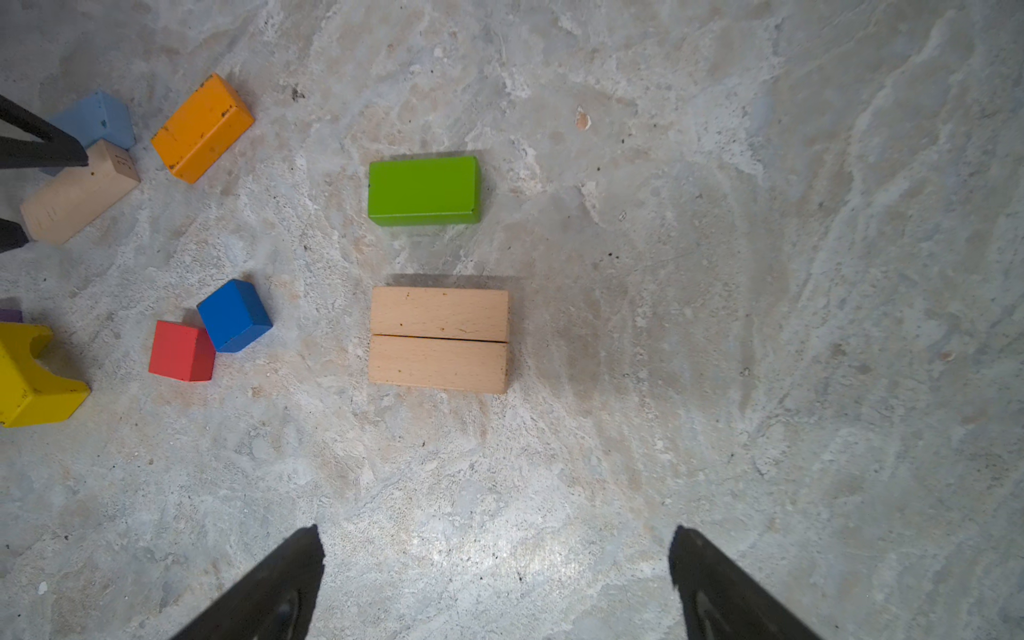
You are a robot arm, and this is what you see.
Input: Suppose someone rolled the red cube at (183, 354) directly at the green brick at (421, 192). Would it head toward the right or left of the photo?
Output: right
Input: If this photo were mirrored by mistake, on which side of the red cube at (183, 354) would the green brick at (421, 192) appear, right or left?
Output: left
